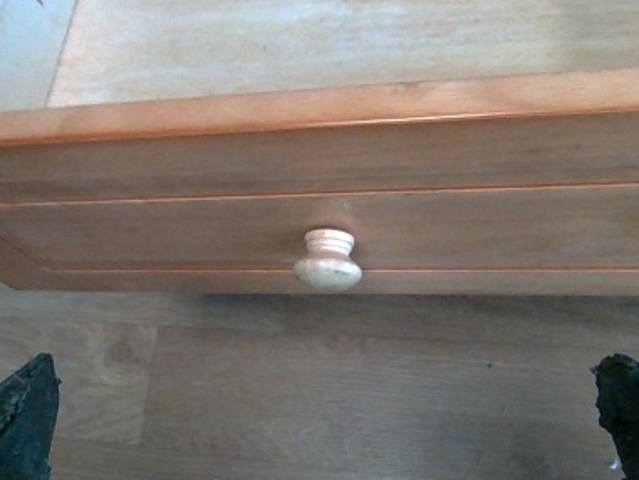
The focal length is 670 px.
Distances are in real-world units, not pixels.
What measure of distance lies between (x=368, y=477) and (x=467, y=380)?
4.39 inches

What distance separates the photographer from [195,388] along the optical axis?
0.592 metres

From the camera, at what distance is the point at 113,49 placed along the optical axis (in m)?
0.363

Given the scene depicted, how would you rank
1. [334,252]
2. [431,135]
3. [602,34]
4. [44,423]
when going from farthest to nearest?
[602,34], [334,252], [431,135], [44,423]

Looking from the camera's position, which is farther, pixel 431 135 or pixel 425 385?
pixel 425 385

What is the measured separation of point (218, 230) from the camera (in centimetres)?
25.8

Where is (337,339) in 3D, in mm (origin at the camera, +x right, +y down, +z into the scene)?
(15, 87, 589)

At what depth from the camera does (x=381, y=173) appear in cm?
21.2

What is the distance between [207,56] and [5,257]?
0.146 metres

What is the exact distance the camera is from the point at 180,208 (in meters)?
0.243

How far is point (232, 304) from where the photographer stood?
0.620 metres

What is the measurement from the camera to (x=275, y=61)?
13.38 inches

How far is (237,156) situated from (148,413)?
441mm

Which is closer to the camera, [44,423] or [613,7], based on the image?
[44,423]

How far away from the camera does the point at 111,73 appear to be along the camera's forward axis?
356 millimetres

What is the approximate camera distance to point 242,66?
1.123ft

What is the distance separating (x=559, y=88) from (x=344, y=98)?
57mm

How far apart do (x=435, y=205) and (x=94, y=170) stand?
11.6 centimetres

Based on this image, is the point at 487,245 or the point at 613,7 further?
the point at 613,7

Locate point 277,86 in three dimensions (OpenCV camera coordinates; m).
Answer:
(-0.021, -0.077, 0.333)

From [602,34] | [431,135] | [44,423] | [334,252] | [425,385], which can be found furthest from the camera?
[425,385]

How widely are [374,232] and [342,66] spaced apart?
11.6 centimetres

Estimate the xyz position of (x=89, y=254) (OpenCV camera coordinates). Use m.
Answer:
(-0.104, 0.006, 0.294)
